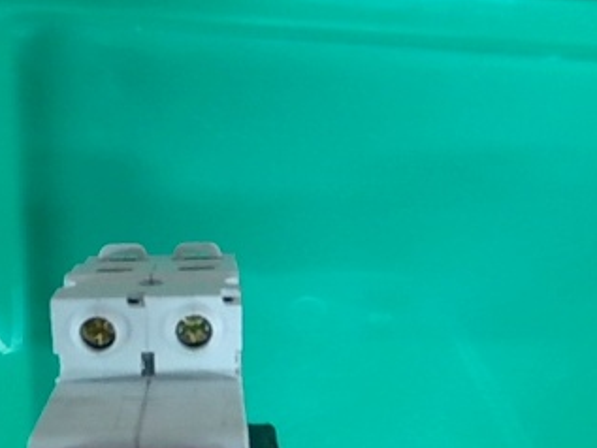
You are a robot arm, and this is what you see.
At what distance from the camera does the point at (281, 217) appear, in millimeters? 274 millimeters.
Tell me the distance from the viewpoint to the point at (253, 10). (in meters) 0.215 meters.
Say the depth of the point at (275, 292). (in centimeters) 28.8 centimeters.
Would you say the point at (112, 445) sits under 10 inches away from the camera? Yes.
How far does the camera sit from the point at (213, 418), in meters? 0.125 meters.
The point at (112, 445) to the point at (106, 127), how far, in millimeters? 155 millimeters.
